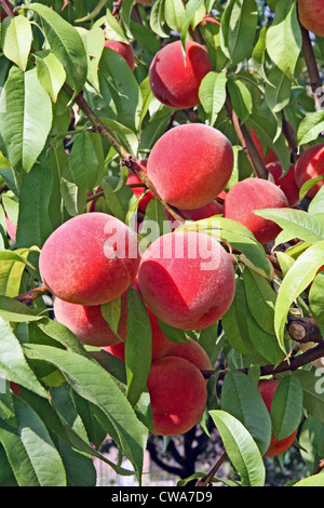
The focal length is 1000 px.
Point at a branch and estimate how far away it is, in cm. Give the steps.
Position in the image: (121, 150)
Edge pixels: (65, 83), (183, 223)
Apparent size = √((183 - 65)² + (223 - 83)²) = 183 px
Actual size ≈ 15.8 cm
Distance from the camera = focal length · actual size / apparent size = 1000 · 15.8 / 183 = 86.3 cm
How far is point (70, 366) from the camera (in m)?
0.662
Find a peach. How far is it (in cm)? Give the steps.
Position in the image: (90, 259)
Edge pixels: (42, 278), (136, 241)
Apparent size = √((136 - 42)² + (278 - 241)²) = 101 px
Actual size ≈ 7.6 cm
Distance from the camera = focal length · actual size / apparent size = 1000 · 7.6 / 101 = 75.2 cm
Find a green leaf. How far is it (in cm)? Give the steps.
Position in the image: (99, 397)
Edge pixels: (41, 345), (145, 446)
Apparent size = √((145 - 41)² + (446 - 345)²) = 145 px
Actual size ≈ 9.6 cm
Distance from the camera = focal length · actual size / apparent size = 1000 · 9.6 / 145 = 66.2 cm
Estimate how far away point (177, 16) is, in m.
1.087
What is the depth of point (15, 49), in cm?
84.2
